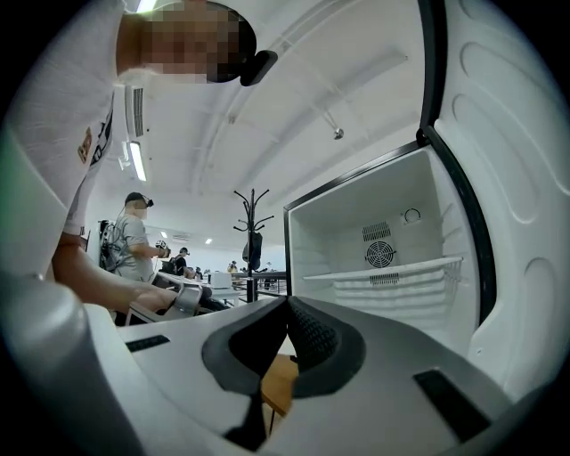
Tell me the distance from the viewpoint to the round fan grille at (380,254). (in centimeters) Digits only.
37
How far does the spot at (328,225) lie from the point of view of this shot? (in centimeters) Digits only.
49
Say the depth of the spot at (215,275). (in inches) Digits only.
93
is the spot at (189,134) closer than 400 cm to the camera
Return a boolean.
True
